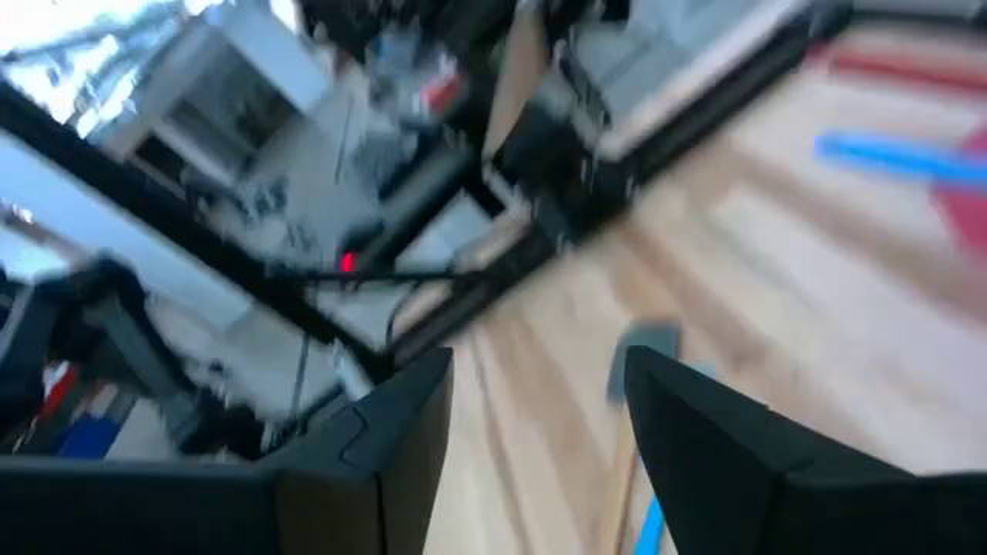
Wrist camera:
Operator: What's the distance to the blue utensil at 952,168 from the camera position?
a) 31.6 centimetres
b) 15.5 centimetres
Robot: a)
